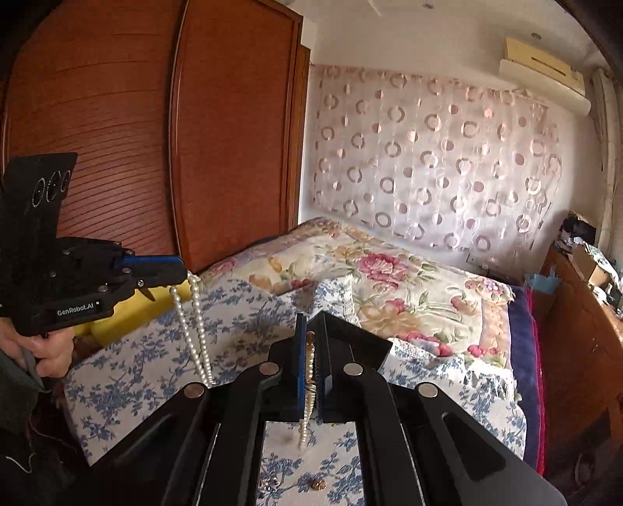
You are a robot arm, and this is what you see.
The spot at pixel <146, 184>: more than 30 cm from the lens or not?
yes

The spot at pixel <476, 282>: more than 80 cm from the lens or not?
yes

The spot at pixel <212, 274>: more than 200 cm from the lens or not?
no

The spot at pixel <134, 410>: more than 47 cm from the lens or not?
no

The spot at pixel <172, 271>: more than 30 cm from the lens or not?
no

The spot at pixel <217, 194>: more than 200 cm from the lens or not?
no

